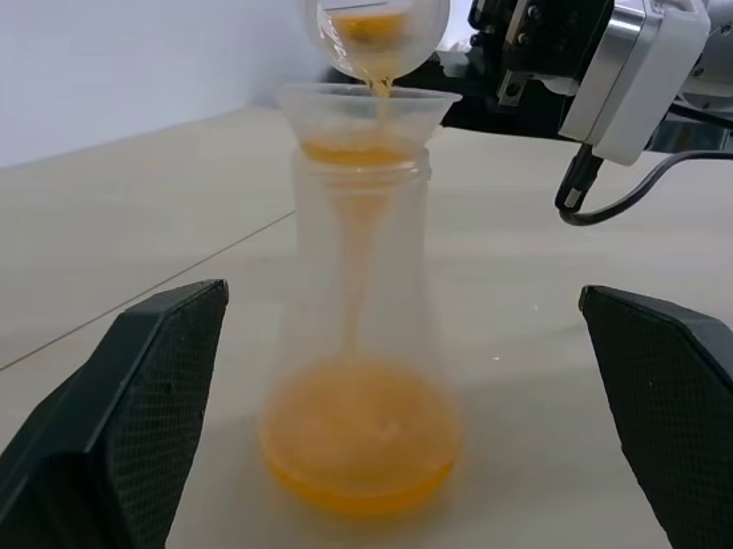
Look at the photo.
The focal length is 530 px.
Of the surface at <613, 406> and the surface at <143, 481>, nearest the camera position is the surface at <143, 481>.
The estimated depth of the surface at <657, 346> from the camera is 76 mm.
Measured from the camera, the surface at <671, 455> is 73 mm away.
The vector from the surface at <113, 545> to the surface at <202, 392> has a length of 28 mm.
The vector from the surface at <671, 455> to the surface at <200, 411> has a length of 72 mm.
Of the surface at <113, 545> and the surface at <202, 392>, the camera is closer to the surface at <113, 545>.
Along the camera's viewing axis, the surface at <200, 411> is 86 mm out.
